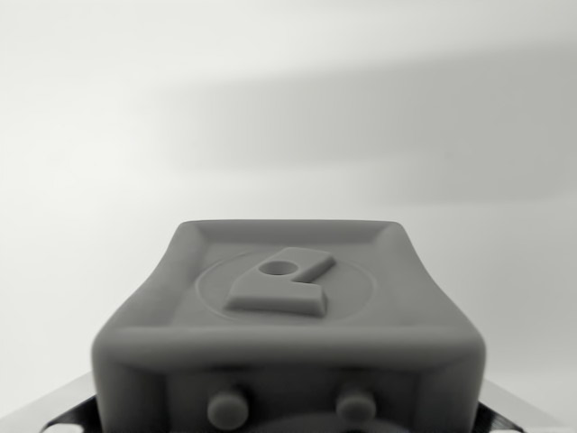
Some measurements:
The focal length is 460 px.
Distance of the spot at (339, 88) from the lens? 8.9 inches
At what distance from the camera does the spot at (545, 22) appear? 8.6 inches
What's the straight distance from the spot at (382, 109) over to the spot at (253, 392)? 7.3 inches
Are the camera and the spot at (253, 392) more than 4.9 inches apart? no
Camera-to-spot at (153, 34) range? 8.7 inches
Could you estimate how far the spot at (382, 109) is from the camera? 9.1 inches
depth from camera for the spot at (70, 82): 8.9 inches
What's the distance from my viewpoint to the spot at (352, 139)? 9.2 inches
